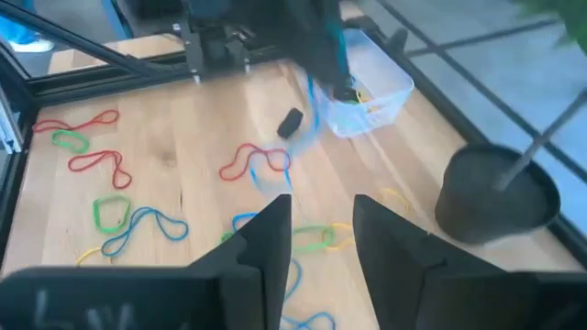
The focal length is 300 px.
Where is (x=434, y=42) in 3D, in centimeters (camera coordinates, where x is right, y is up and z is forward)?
(107.4, 91.1, 222.7)

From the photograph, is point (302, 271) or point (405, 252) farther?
point (302, 271)

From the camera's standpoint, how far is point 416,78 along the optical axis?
0.602 meters

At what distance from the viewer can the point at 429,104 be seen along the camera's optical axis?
57.2cm

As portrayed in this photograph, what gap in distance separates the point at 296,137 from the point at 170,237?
0.835ft

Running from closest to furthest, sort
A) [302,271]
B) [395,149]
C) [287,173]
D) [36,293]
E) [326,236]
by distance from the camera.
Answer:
[36,293] → [302,271] → [326,236] → [287,173] → [395,149]

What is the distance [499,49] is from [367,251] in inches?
107.63

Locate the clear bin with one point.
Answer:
(372,92)

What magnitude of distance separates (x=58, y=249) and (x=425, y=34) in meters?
2.584

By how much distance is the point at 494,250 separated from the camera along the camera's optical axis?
0.401m

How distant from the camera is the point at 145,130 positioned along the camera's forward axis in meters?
0.526

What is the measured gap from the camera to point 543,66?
6.732ft

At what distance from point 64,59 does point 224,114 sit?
396 millimetres

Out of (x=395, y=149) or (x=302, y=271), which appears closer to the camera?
(x=302, y=271)

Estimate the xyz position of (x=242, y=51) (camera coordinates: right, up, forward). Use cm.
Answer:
(-10.1, 23.2, 61.6)

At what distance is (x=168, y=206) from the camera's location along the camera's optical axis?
1.430 feet

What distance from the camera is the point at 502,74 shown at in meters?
1.999

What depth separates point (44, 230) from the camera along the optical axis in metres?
0.412
